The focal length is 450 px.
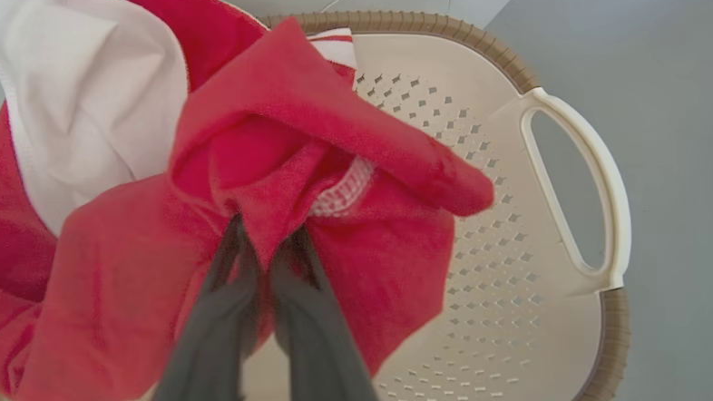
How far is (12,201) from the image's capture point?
14.9 centimetres

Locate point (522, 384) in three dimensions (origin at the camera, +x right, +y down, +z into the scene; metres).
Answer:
(0.080, 0.090, 0.244)

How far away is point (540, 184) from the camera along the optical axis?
26.1cm

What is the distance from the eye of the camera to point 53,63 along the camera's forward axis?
0.453ft

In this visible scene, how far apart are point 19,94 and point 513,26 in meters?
0.447

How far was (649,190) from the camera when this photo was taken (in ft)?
1.469

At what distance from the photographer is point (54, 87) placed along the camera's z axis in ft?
0.462

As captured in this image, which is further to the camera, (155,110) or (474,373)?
(474,373)

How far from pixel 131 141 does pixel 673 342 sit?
44.6 centimetres

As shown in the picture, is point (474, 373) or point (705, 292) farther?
point (705, 292)

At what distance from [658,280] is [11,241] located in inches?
18.62

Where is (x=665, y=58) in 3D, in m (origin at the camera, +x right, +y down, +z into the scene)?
(0.329, -0.153, 0.507)

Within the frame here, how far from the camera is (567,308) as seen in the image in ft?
0.822

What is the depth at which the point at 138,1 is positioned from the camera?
0.169 m

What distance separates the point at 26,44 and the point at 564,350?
274 mm

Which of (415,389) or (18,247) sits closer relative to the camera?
(18,247)

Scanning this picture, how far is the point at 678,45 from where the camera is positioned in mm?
512
